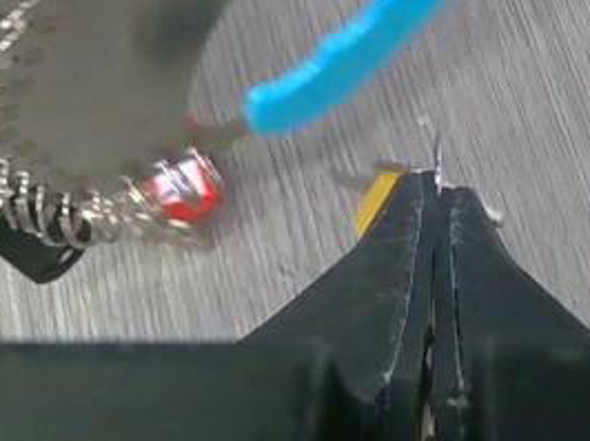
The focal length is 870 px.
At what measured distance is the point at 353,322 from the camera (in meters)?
0.088

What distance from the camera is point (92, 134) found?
0.240 m

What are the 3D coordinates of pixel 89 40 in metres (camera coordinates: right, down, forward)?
(-0.046, -0.041, 0.203)

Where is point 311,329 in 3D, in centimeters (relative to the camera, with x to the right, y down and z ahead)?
(0.2, 1.0, 8.8)

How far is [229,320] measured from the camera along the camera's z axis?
295 millimetres

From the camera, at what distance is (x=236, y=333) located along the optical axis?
0.294m

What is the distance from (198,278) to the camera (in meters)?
0.299

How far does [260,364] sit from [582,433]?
1.3 cm

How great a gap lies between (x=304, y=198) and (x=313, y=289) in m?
0.203

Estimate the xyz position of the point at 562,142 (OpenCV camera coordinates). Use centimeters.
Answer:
(9.5, -2.7, 30.0)

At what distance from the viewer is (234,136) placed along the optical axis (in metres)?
0.299

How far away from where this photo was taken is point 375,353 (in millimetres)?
79

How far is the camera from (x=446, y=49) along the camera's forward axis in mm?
312

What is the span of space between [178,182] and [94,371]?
251 mm

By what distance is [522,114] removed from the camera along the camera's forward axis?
0.304 m
